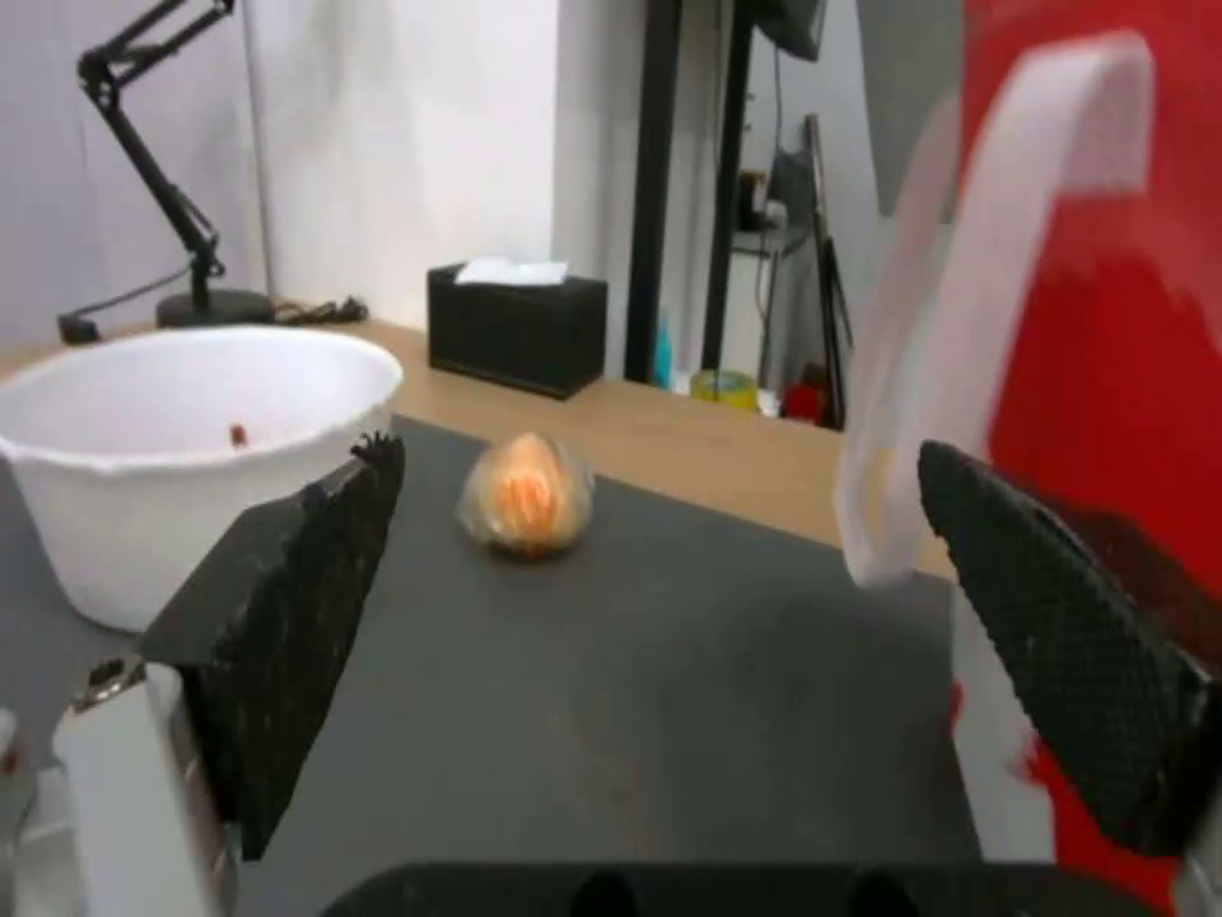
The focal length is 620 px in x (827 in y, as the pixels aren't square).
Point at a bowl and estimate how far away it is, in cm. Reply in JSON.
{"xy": [121, 485], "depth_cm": 32.5}
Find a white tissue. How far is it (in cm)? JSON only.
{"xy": [503, 271], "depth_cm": 74.7}
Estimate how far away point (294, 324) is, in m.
0.888
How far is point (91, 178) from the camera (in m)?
1.080
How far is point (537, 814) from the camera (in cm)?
28.1
